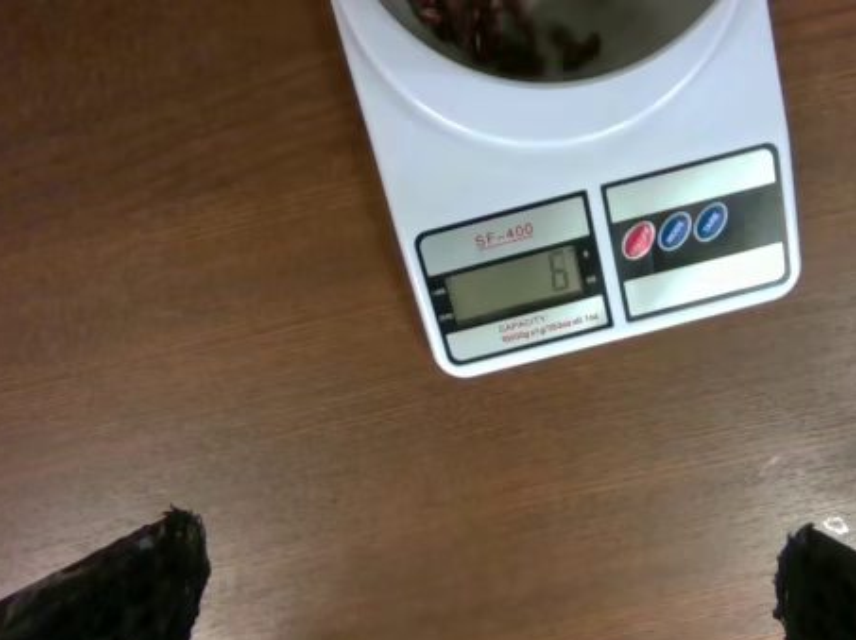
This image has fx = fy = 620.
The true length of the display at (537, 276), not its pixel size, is 51mm.
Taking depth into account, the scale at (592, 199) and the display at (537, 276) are 36mm apart.
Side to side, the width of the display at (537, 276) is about 19mm.
